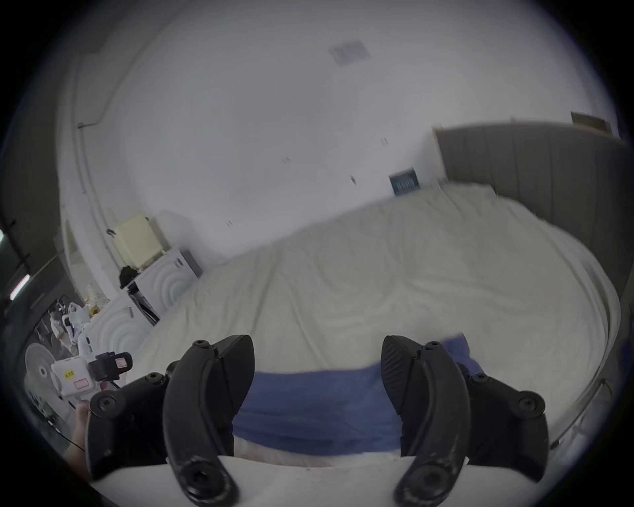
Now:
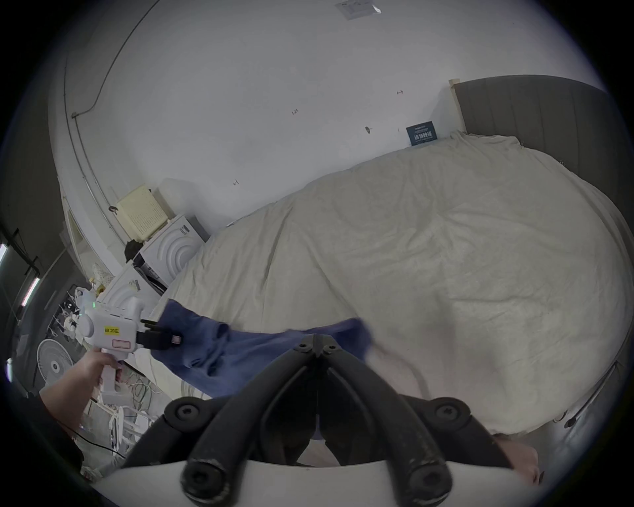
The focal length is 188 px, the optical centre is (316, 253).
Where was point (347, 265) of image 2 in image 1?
[323, 324]
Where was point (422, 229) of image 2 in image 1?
[388, 294]
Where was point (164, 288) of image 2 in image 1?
[157, 319]
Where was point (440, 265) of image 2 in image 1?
[398, 329]
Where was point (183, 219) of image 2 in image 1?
[177, 252]
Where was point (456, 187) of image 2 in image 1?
[426, 249]
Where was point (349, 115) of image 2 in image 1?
[336, 165]
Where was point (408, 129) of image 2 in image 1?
[391, 177]
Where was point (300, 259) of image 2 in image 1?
[284, 314]
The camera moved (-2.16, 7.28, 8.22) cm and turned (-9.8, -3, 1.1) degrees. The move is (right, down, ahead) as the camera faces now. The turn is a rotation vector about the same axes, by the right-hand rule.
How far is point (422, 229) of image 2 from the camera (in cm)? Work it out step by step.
Same point in image 1: (388, 294)
Lens distortion: too large to triangulate
Depth: about 35.0 cm
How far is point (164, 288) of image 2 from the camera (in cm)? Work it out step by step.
Same point in image 1: (157, 319)
Lens distortion: too large to triangulate
Depth: about 110.0 cm
